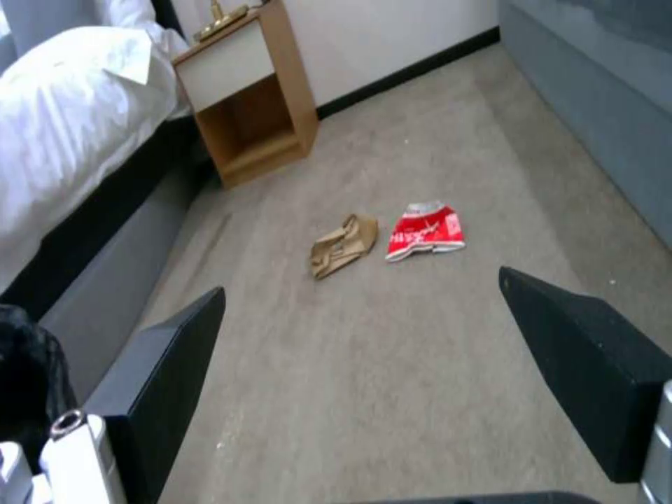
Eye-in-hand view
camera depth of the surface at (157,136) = 52.2 inches
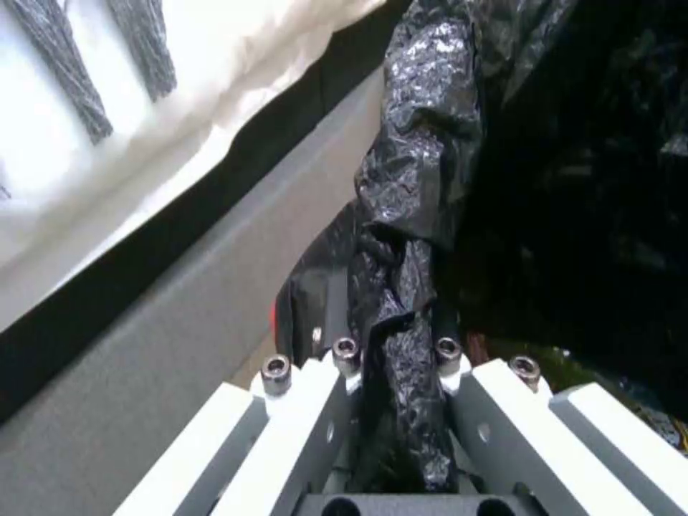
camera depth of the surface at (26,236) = 8.1 inches
